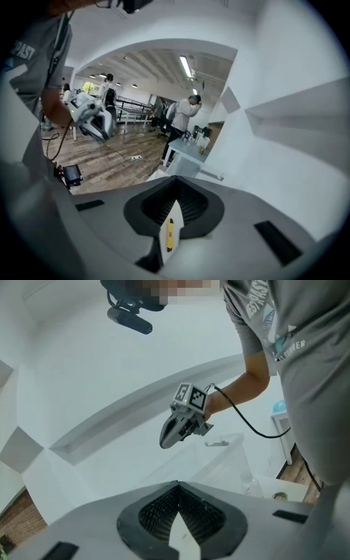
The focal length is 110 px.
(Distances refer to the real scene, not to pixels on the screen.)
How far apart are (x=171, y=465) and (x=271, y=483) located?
1068 millimetres

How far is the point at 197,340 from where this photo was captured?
26.74 inches

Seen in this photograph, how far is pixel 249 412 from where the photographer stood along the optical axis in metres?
0.866

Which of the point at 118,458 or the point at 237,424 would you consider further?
the point at 237,424

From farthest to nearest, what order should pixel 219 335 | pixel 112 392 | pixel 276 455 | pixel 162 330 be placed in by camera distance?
pixel 276 455
pixel 219 335
pixel 162 330
pixel 112 392

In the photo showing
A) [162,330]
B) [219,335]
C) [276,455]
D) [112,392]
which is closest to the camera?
[112,392]

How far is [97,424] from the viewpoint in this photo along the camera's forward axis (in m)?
0.631

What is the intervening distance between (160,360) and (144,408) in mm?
319

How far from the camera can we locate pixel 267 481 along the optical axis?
2.531 ft

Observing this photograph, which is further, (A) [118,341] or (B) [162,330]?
(B) [162,330]

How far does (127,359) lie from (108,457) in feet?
2.027

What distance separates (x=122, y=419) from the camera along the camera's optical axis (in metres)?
0.671

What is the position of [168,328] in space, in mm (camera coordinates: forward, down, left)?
(642, -655, 47)

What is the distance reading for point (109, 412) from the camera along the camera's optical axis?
605mm

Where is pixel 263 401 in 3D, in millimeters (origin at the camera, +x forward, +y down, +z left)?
(929, -209, -924)

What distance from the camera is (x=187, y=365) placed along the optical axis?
629 millimetres

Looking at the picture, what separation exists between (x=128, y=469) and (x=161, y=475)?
22.4 centimetres

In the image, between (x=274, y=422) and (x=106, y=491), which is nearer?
(x=106, y=491)

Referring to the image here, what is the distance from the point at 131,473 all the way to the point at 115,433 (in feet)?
0.927

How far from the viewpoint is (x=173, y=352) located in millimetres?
618

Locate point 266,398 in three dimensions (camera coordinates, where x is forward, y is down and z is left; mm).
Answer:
(951, -251, -1004)

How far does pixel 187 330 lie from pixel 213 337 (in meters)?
0.221

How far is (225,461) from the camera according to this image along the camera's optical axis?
1.129 ft
